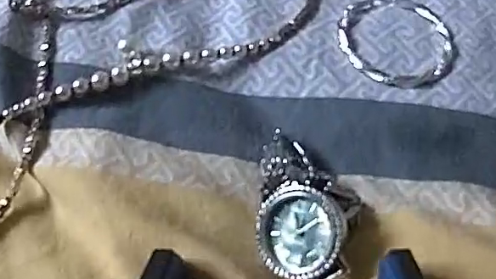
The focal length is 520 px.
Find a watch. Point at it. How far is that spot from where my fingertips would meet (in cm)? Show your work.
Where the fingertips would meet: pixel (282, 262), depth ≈ 13.1 cm
Watch: pixel (306, 214), depth ≈ 13.0 cm
Forward = object depth − fingertip depth = 13.0 − 13.1 = -0.1 cm
Right of the fingertips ≈ 0.6 cm
Down from the fingertips ≈ -1.2 cm
Total distance = √(forward² + right² + down²) = √((-0.1)² + 0.6² + (-1.2)²) = 1.3 cm
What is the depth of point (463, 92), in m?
0.16
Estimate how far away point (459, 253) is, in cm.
13.0
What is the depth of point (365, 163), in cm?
14.7
